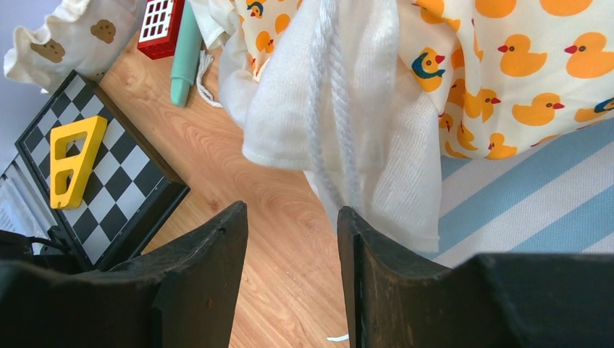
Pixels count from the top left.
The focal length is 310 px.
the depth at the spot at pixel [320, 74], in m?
Maybe 0.118 m.
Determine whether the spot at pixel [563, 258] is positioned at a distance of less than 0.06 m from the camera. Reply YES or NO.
YES.
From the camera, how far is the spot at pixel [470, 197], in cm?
About 21.0 cm.
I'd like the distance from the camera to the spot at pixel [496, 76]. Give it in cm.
Depth: 14.2 cm.
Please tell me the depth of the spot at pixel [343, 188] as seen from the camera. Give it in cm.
The camera is 14.3 cm from the spot at pixel [343, 188].
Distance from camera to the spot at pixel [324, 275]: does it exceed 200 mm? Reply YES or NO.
YES.
